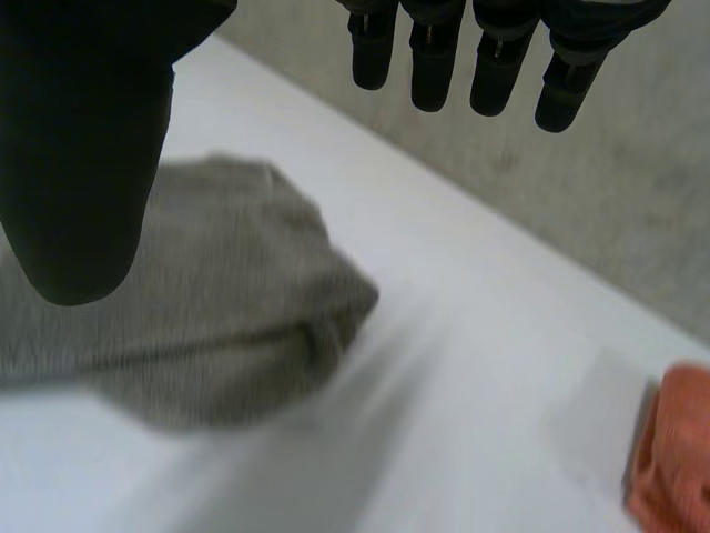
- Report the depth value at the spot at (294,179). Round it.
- Approximately 50 centimeters.
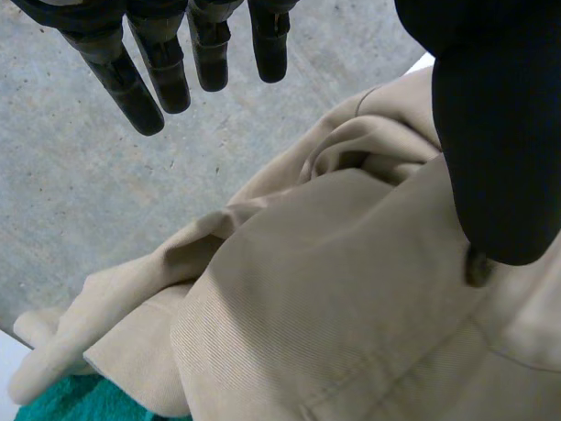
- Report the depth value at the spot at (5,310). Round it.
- Approximately 48 centimeters.
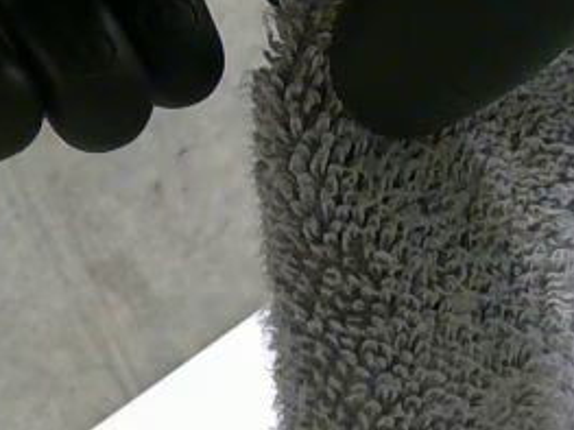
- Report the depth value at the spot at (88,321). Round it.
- Approximately 72 centimeters.
